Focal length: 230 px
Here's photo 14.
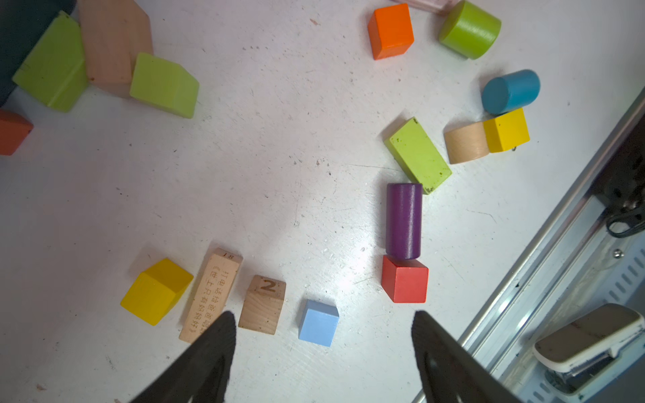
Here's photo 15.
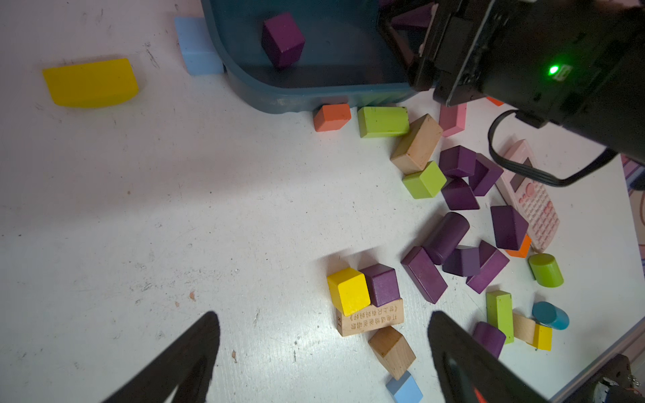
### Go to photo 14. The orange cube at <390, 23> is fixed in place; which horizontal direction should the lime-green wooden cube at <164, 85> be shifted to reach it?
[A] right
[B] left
A

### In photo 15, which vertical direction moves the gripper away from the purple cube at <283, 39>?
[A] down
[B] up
A

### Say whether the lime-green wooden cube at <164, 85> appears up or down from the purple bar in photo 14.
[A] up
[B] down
A

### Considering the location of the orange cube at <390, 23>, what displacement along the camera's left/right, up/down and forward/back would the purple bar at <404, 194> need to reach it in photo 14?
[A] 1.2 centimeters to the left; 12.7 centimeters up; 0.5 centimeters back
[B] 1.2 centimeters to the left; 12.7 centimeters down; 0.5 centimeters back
A

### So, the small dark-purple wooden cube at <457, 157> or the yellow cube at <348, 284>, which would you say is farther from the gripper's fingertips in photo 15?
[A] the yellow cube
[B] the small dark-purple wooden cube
B

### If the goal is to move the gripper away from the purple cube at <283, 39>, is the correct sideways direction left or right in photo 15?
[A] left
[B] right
B

